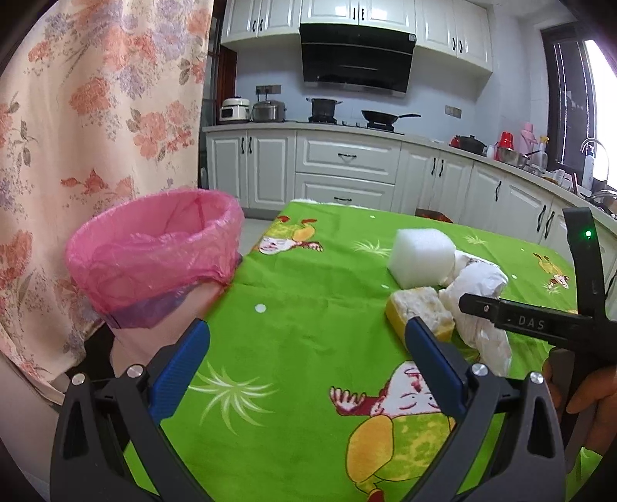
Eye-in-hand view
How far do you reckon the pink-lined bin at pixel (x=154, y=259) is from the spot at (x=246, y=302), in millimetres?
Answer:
approx. 107 millimetres
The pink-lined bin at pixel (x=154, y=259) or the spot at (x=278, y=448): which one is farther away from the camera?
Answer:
the pink-lined bin at pixel (x=154, y=259)
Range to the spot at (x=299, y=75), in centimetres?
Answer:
approx. 173.2 centimetres
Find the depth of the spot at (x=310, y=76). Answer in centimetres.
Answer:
approx. 163.5 centimetres
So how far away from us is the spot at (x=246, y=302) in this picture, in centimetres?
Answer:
approx. 24.0 centimetres
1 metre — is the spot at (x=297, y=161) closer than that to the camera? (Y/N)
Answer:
N
